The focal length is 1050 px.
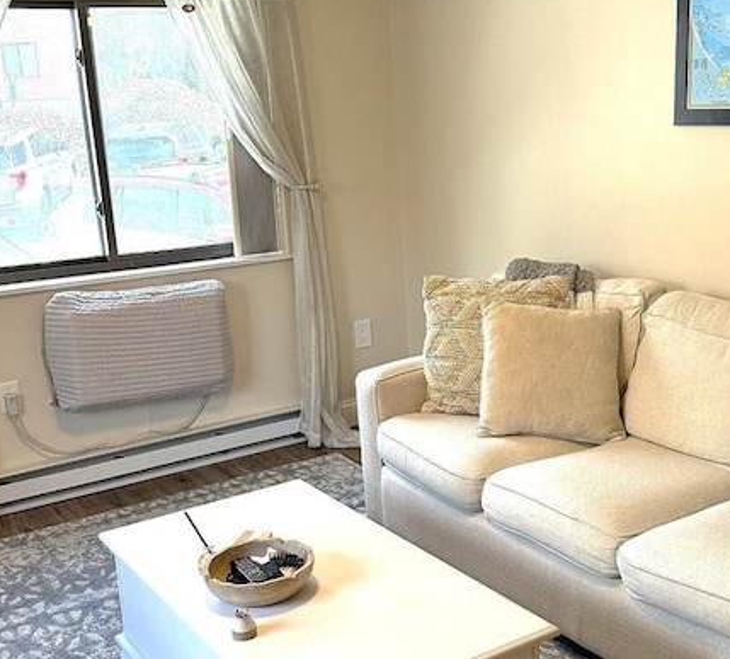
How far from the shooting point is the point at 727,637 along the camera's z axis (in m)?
2.24

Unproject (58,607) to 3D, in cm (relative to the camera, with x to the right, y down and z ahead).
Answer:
(-96, 87, 332)

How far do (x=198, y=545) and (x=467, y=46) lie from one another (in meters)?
2.55

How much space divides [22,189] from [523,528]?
2496 millimetres

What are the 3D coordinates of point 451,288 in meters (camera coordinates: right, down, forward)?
(0.30, -0.14, 3.59)

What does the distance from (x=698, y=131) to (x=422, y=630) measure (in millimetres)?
2044

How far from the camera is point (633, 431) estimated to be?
3.20 metres

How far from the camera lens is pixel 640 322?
3.31 meters

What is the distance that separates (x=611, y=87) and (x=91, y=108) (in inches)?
79.4

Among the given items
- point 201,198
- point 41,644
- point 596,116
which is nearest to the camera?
point 41,644

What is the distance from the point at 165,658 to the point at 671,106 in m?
2.36

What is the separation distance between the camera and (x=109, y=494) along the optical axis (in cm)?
432

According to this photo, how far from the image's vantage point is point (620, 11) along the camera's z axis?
3631 mm

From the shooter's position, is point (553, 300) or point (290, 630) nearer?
point (290, 630)

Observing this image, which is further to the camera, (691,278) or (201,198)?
(201,198)

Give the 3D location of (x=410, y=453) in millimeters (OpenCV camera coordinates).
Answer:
(146, 394, 3322)

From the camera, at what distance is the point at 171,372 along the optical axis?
438 cm

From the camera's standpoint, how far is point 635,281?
3.46 m

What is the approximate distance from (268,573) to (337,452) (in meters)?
2.31

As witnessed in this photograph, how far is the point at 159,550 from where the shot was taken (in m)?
2.67

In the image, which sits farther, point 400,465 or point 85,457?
point 85,457

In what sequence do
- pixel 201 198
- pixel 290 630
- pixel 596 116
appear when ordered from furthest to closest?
pixel 201 198 → pixel 596 116 → pixel 290 630

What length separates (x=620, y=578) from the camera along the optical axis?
2.55 m
